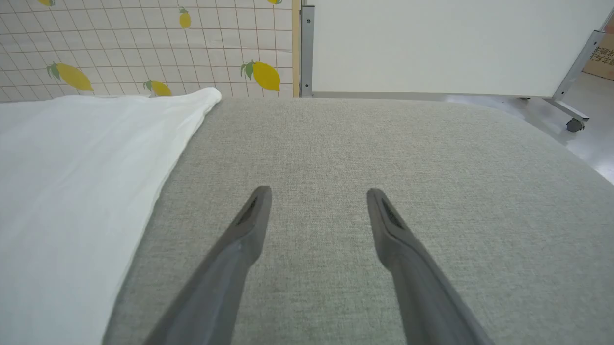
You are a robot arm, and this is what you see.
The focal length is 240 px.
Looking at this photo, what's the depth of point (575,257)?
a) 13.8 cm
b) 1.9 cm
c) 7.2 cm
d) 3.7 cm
a
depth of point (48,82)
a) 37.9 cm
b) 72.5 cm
b
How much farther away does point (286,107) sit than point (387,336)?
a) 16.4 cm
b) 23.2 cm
a
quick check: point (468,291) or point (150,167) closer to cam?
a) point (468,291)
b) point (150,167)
a
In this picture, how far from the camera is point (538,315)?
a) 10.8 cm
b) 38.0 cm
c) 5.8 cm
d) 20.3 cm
a
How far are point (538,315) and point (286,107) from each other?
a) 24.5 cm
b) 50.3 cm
a
